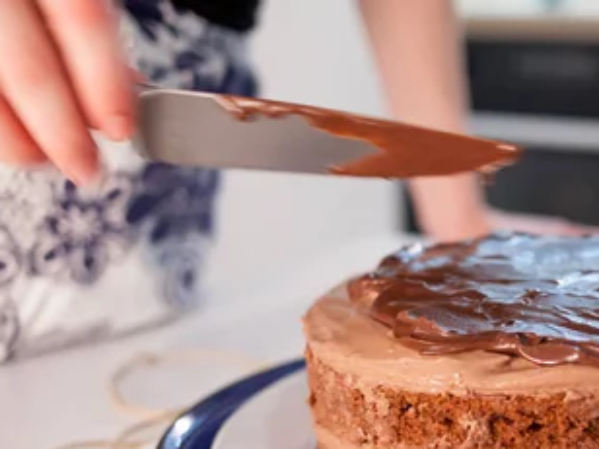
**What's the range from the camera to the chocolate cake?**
~27.0 in

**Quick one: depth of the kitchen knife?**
~28.6 in

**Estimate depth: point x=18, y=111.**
~26.4 in

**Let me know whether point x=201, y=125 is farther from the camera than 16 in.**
yes

